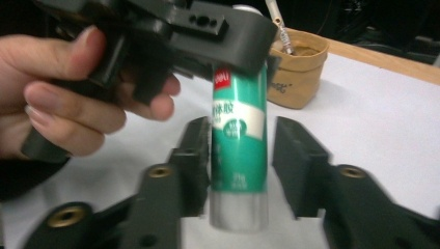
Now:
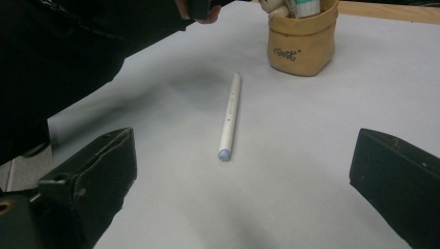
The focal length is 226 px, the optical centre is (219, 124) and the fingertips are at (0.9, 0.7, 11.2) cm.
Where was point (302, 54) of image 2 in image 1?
[292, 88]
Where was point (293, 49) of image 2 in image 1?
[284, 82]
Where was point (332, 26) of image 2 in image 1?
[321, 66]
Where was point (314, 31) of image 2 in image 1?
[306, 69]
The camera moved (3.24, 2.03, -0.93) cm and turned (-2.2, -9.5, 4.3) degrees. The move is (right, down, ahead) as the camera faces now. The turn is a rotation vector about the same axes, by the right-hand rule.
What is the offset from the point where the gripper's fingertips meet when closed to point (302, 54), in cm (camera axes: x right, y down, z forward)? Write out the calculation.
Same point in image 1: (292, 88)
Lens distortion: small
With the camera's turn undone = (292, 88) rotated by (2.2, 9.5, -4.3) degrees = (333, 69)
Disparity in x = 333 - 302 = 31 px
Pixels from centre = 333 - 219 = 114 px
Depth = (focal length * move right - pixels from centre * move ahead) / disparity = (226 * 3.24 - 114 * (-0.93)) / 31 = (732.24 - (-106.02)) / 31 = 838.26 / 31 = 27.0 cm
Right of the camera = (x - centre x) * depth / focal length = (302 - 219) * 27.0 / 226 = 9.9 cm
Down from the camera = (y - centre y) * depth / focal length = (54 - 124) * 27.0 / 226 = -8.4 cm
From the fingertips = (right, down, depth) - fingertips = (9.9, -8.4, 27.0) - (0.9, 0.7, 11.2) = (9.0, -9.1, 15.8) cm
Would closing now pinch that exact spot? no
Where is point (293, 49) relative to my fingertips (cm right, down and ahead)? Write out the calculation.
Same point in image 1: (284, 82)
Lens distortion: small
With the camera's turn undone = (284, 82) rotated by (2.2, 9.5, -4.3) degrees = (324, 63)
Disparity in x = 324 - 293 = 31 px
Pixels from centre = 324 - 219 = 105 px
Depth = (focal length * move right - pixels from centre * move ahead) / disparity = (226 * 3.24 - 105 * (-0.93)) / 31 = (732.24 - (-97.65)) / 31 = 829.89 / 31 = 26.8 cm
Right of the camera = (x - centre x) * depth / focal length = (293 - 219) * 26.8 / 226 = 8.8 cm
Down from the camera = (y - centre y) * depth / focal length = (49 - 124) * 26.8 / 226 = -8.9 cm
From the fingertips = (right, down, depth) - fingertips = (8.8, -8.9, 26.8) - (0.9, 0.7, 11.2) = (7.9, -9.6, 15.6) cm
Would closing now pinch that exact spot? no
